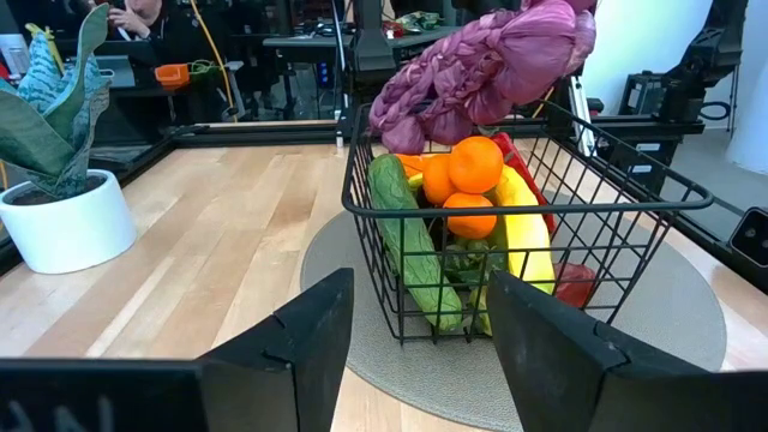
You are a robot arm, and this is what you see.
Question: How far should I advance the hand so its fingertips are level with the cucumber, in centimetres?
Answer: ~19.6cm

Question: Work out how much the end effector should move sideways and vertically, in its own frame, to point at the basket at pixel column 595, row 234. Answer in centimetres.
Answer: right: 21.2cm, then down: 10.1cm

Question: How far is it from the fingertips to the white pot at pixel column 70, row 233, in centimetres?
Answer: ~40.6cm

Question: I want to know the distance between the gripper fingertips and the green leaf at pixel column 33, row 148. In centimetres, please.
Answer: ~39.8cm

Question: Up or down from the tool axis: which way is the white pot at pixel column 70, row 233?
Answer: down

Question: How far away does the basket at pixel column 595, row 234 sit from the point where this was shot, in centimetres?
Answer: ~41.4cm

